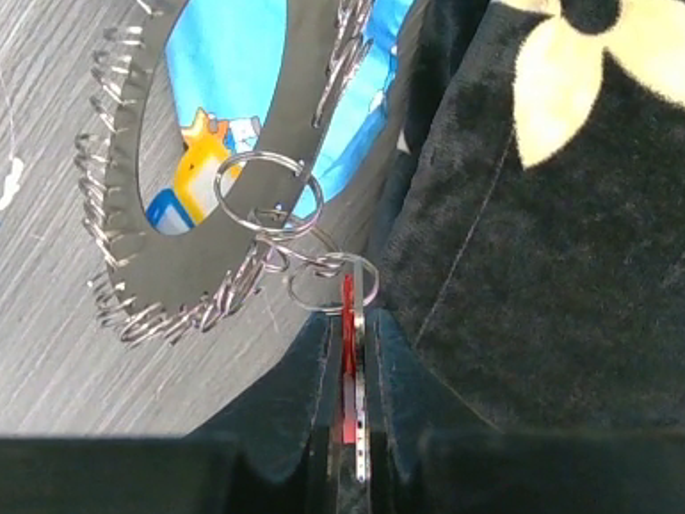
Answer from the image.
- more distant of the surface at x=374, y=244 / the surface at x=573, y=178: the surface at x=374, y=244
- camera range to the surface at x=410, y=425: 82 millimetres
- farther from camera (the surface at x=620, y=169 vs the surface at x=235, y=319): the surface at x=235, y=319
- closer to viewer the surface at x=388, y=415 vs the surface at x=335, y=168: the surface at x=388, y=415
